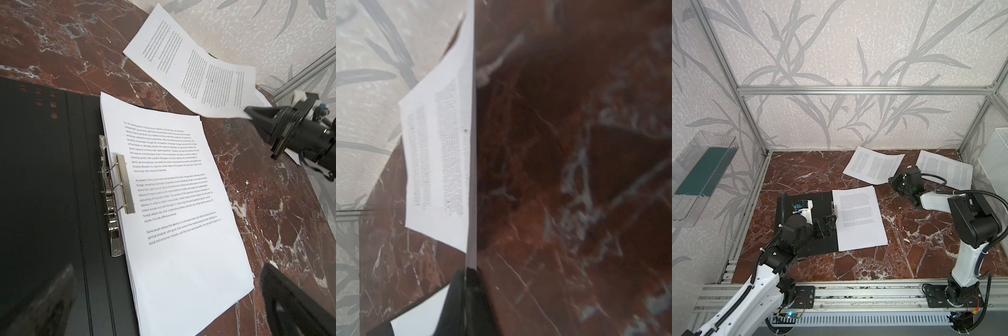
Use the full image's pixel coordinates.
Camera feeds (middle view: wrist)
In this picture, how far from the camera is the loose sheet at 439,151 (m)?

About 0.252 m.

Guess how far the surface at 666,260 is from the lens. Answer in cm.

The surface at 666,260 sits about 10.8 cm away.

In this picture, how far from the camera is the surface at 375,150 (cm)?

The camera is 41.4 cm from the surface at 375,150.

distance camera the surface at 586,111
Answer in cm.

I'd say 13.7 cm.

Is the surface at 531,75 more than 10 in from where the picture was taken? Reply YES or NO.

NO

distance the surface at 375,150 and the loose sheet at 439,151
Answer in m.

Just about 0.279 m.

